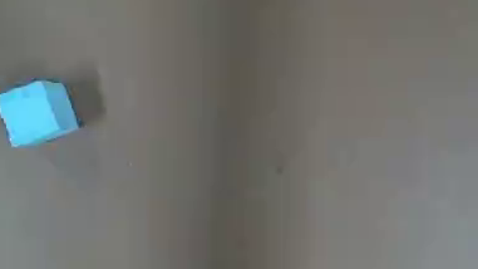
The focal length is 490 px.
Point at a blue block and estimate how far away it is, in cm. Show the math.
Position in the image: (37, 111)
Endpoints: (5, 123), (69, 101)
Size in pixels = √((69 - 5)² + (123 - 101)²) = 68 px
True size ≈ 7.6 cm
Depth = focal length × true size / size in pixels = 490 × 7.6 / 68 = 54.8 cm
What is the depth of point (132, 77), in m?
0.606
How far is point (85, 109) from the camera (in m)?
0.609
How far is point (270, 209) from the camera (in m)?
0.621
